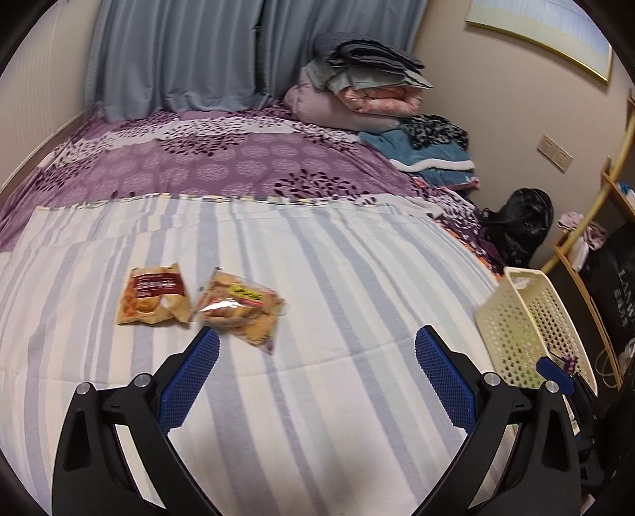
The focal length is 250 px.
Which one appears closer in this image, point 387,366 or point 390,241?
point 387,366

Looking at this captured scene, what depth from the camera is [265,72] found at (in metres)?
0.966

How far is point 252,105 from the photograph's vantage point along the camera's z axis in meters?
1.075

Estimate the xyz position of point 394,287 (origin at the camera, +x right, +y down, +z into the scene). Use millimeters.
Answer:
(118, 45, 362)

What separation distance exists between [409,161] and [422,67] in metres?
0.553

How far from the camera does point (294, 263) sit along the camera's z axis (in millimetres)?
358

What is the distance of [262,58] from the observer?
0.896 metres

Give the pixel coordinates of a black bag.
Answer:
[620,294]

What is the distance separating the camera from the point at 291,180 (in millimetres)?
684

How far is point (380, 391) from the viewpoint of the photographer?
0.776 ft

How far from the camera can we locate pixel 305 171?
74.1 cm

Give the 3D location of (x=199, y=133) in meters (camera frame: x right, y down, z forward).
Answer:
(-0.457, -0.484, 0.783)

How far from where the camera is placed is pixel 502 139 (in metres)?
0.810

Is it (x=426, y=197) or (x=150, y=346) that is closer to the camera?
(x=150, y=346)

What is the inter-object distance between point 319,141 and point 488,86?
3.148 ft

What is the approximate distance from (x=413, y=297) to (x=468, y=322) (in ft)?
0.360

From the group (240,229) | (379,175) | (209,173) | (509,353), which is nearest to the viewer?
(509,353)

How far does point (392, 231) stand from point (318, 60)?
1095 millimetres
